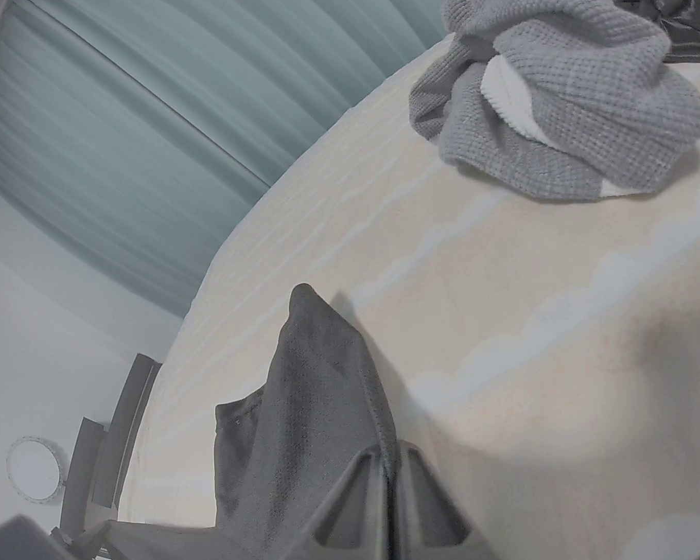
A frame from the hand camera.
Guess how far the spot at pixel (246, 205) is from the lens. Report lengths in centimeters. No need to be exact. Close to 148 centimeters.
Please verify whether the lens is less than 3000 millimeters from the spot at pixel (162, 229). yes
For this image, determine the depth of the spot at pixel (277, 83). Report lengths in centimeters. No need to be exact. Roughly 105 centimeters.
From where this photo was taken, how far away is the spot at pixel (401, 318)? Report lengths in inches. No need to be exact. Roughly 5 inches from the viewpoint.
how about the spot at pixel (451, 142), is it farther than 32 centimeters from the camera no
